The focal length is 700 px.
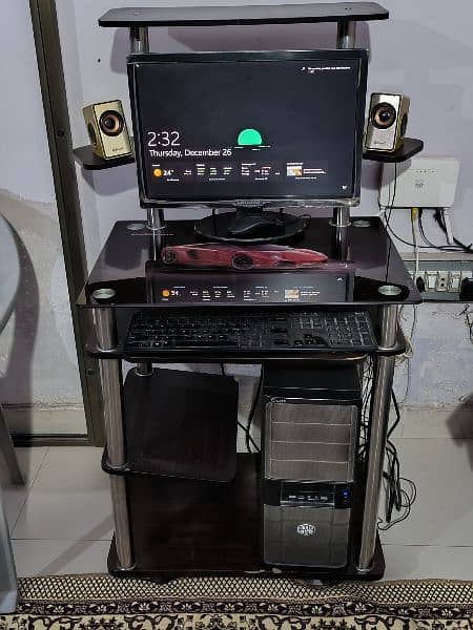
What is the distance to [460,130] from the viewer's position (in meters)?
1.89

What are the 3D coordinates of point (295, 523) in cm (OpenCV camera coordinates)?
(14, 51, 170)

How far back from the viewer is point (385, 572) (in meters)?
1.85

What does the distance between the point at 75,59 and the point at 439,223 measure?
1.09 m

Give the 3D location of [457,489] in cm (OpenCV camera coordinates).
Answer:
(66, 52, 210)

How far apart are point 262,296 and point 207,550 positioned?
0.75m

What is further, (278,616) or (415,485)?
(415,485)

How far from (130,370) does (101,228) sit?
423mm

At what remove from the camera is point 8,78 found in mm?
1817

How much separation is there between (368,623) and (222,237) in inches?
39.3

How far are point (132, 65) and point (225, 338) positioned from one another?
0.64m

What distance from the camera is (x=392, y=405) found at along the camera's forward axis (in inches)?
90.0

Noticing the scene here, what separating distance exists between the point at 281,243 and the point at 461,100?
64 cm

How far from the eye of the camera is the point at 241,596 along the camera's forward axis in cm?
178

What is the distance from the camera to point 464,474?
2.15m

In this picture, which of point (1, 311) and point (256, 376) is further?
point (256, 376)

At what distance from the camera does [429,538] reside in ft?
6.36

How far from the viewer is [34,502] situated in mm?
2082

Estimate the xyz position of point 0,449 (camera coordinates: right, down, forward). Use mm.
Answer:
(-703, 402, 2094)

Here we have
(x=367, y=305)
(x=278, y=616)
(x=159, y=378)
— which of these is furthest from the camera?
(x=159, y=378)

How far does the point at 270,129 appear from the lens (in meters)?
1.62

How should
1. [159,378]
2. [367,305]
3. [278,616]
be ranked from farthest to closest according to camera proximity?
[159,378] > [278,616] > [367,305]

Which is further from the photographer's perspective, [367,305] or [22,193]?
[22,193]
